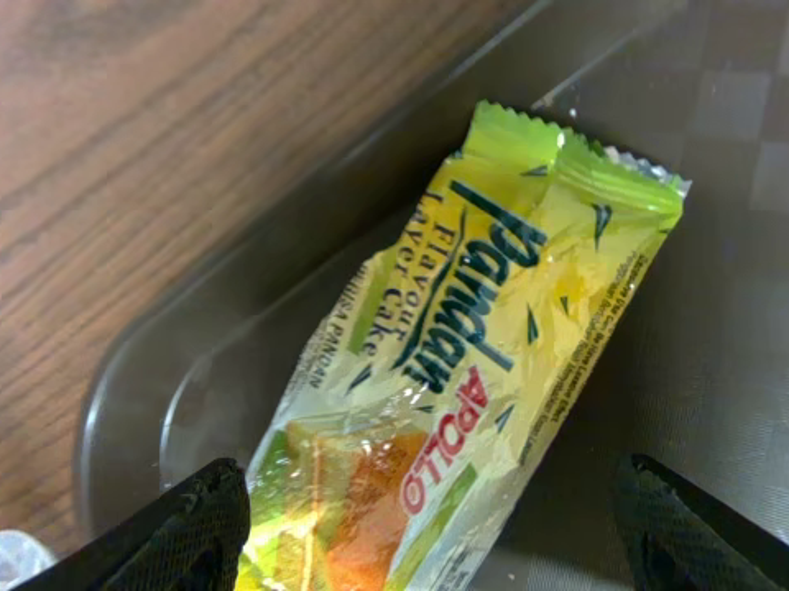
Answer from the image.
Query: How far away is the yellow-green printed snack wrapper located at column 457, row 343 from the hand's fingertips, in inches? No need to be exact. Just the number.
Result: 1
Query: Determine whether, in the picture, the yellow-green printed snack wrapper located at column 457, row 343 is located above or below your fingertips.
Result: above
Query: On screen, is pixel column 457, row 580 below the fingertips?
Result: yes
